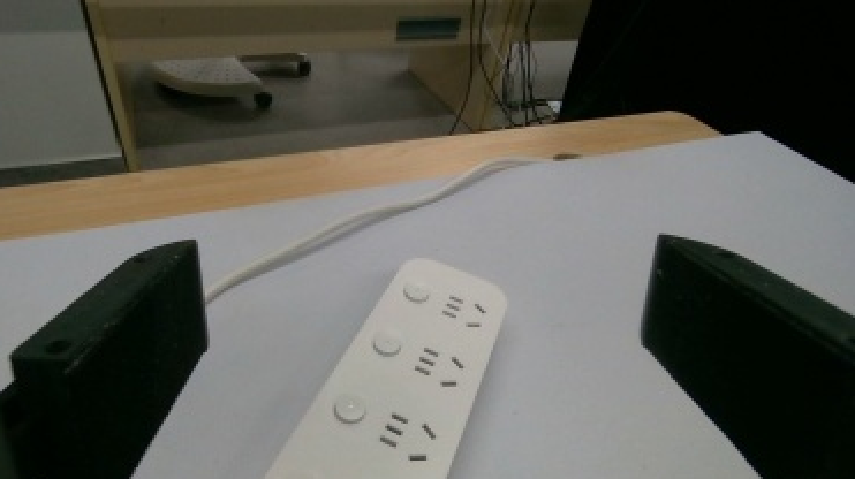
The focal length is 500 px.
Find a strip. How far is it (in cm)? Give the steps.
Location: (390, 397)
Edge pixels: (332, 370), (454, 449)
Size in the image = √((454 − 332)² + (449 − 370)²) = 145 px
Real size ≈ 6.7 cm
Distance = focal length × real size ÷ size in the image = 500 × 6.7 ÷ 145 = 23.1 cm
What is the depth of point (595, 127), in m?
0.589
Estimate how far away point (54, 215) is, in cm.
38.1
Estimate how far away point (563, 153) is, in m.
0.533
